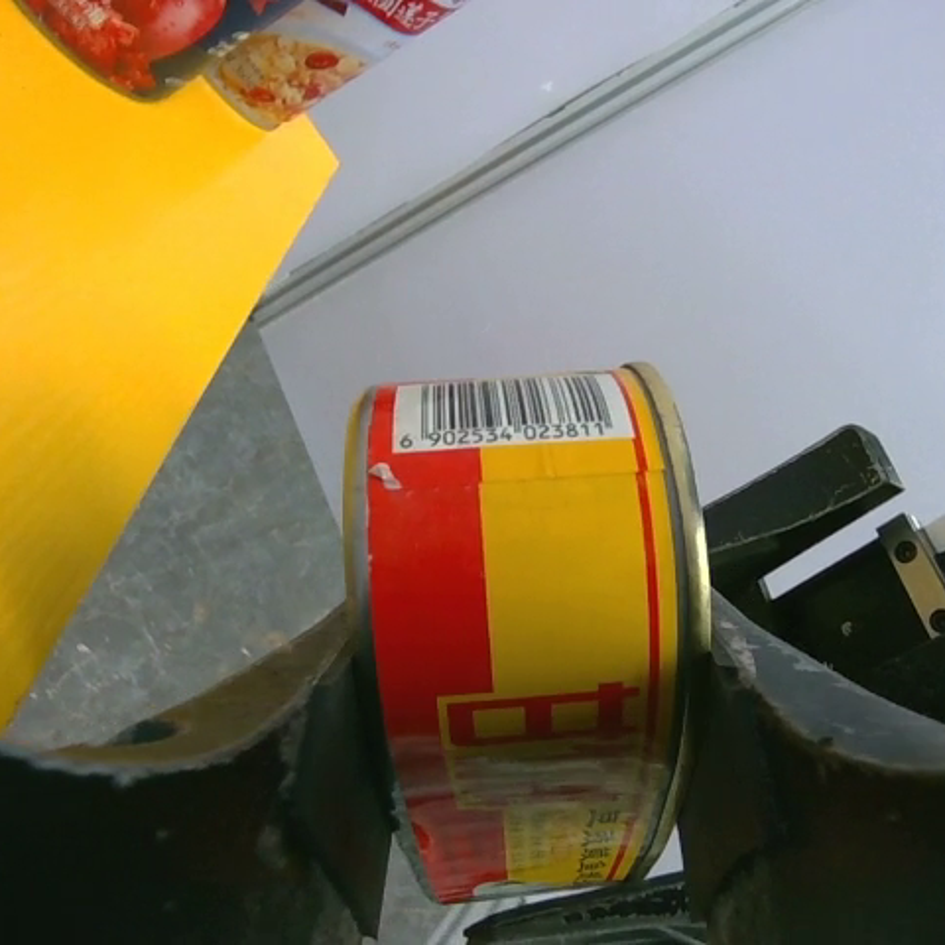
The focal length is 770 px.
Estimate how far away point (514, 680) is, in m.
0.096
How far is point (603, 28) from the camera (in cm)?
76.8
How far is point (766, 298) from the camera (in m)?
0.832
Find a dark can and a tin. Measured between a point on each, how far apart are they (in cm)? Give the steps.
Dark can: pixel (146, 48), depth ≈ 22.6 cm
Tin: pixel (526, 560), depth ≈ 9.6 cm
Offset in the image plane ≈ 18.0 cm
Depth offset = 22.6 - 9.6 = 13.0 cm
Total distance = √(offset in the image plane² + depth offset²) = √(18.0² + 13.0²) = 22.2 cm
